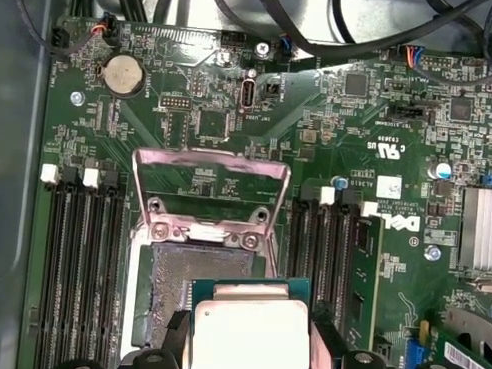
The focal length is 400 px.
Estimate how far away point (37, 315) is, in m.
0.203
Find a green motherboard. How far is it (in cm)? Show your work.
Pixel: (367, 135)
Edge pixels: (36, 205), (463, 205)
Size in pixels = 463 - 36 = 427 px
Actual size ≈ 22.6 cm
Depth = focal length · actual size / size in pixels = 400 · 22.6 / 427 = 21.2 cm
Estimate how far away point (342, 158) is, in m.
0.211
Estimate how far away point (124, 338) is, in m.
0.204
